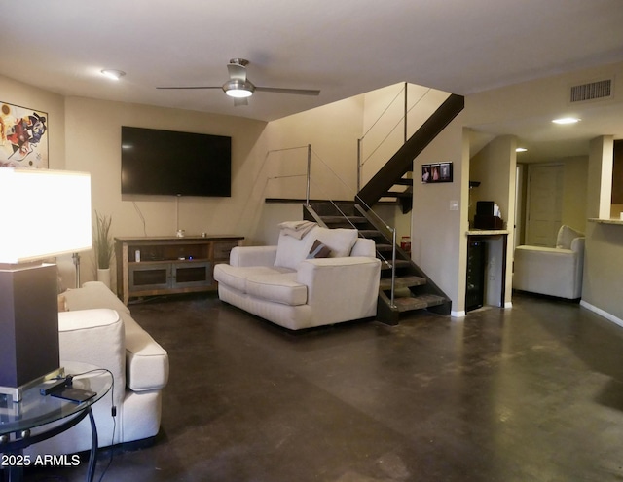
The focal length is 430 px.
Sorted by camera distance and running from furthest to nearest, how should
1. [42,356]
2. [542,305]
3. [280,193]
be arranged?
[280,193], [542,305], [42,356]

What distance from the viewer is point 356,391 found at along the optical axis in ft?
9.01

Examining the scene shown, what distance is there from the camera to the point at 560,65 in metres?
3.70

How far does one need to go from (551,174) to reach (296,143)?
14.6 feet

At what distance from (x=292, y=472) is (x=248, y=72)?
344 centimetres

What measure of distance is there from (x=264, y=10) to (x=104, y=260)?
12.1ft

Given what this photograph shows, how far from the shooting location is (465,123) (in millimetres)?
4664

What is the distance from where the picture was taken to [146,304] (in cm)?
515

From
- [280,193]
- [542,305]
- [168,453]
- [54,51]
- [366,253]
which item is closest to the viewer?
[168,453]

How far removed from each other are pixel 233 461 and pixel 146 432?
1.48 ft

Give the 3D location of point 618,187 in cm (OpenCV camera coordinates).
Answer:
(387, -67, 543)

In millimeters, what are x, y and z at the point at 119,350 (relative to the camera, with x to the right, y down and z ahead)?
(-854, 484, 1912)

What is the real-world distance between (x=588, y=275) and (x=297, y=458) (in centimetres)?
478

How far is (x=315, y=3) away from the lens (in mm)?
2625

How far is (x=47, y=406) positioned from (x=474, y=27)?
10.5ft

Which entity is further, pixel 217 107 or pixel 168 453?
pixel 217 107

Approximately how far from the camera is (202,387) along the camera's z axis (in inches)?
109

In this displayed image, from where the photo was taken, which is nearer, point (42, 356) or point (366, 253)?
point (42, 356)

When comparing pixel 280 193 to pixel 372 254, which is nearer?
pixel 372 254

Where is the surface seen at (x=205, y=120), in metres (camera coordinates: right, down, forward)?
(-1.46, -1.67, 5.97)

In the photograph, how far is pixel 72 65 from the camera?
3943 mm

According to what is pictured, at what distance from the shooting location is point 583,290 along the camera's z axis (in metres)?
5.39

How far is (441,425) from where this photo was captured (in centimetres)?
233
